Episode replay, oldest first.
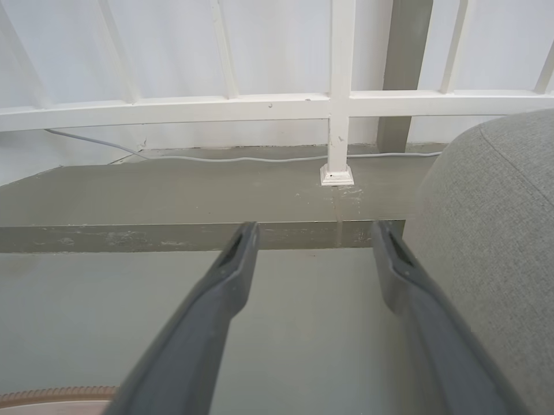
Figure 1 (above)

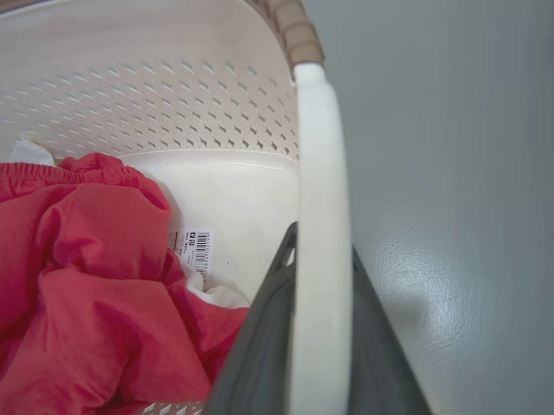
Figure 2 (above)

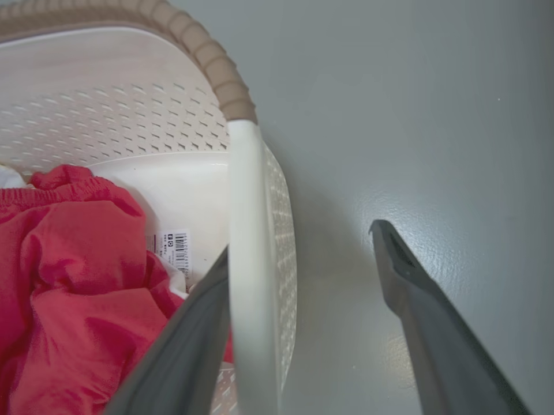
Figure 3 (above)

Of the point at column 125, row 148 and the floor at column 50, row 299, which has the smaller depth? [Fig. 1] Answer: the floor at column 50, row 299
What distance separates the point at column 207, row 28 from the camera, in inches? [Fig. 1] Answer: 27.2 in
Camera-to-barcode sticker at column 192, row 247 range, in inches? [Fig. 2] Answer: 8.9 in
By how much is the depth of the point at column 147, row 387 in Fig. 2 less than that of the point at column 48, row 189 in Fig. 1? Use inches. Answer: 21.8 in
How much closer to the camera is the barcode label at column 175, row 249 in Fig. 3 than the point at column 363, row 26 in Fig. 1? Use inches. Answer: 16.9 in
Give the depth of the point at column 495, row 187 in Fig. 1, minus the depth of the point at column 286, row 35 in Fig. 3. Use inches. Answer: -1.6 in
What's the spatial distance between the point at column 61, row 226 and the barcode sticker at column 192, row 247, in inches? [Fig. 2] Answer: 3.2 in
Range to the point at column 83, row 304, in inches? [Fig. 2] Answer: 6.2 in
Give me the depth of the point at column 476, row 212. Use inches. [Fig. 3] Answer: 7.4 in
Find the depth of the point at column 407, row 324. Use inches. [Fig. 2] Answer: 6.8 in
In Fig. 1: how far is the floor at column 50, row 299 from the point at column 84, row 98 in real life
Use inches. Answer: 21.3 in
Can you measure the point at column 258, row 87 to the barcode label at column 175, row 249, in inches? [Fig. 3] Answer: 5.9 in
